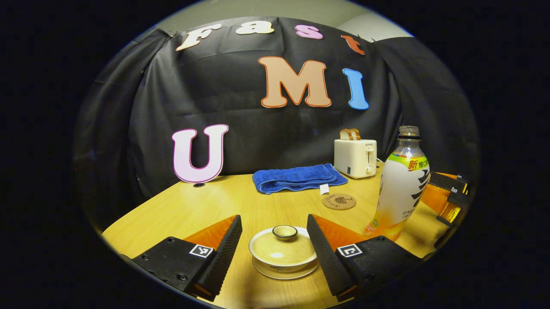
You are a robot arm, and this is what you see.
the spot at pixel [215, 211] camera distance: 30 cm
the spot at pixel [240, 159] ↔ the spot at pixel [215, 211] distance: 35 cm
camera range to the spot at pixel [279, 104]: 57 cm
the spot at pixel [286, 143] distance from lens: 62 cm
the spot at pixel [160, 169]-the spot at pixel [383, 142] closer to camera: The spot at pixel [160, 169]
